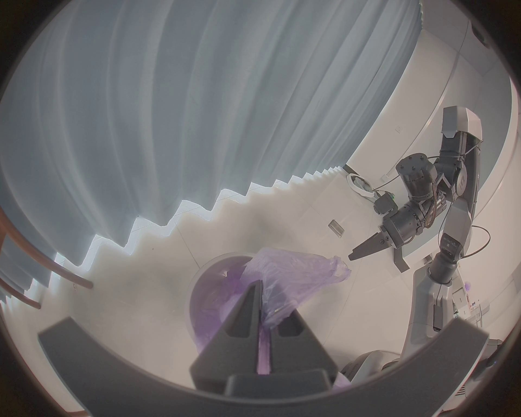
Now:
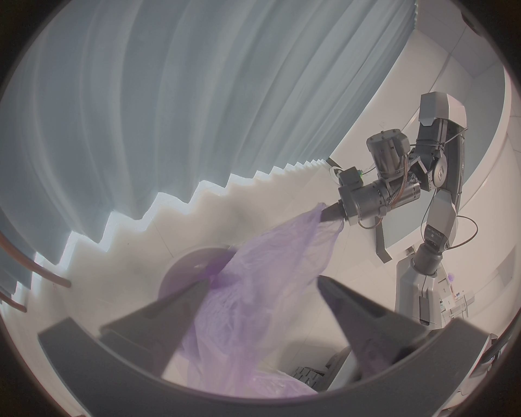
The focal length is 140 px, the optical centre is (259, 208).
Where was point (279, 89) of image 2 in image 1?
[297, 101]
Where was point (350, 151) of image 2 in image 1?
[366, 157]
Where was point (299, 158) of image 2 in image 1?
[317, 167]
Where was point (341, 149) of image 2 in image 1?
[357, 155]
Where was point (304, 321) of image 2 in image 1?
[320, 328]
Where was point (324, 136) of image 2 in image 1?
[341, 144]
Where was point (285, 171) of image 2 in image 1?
[304, 180]
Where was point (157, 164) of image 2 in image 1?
[183, 174]
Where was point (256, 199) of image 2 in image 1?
[276, 208]
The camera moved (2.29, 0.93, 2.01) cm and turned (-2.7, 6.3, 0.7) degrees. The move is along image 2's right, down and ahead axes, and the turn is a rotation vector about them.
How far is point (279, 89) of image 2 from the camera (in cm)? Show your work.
Same point in image 1: (297, 101)
Lens distortion: too large to triangulate
Depth by eye ≈ 45.7 cm
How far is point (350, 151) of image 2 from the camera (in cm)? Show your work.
Same point in image 1: (366, 157)
Lens distortion: too large to triangulate
Depth by eye ≈ 173.7 cm
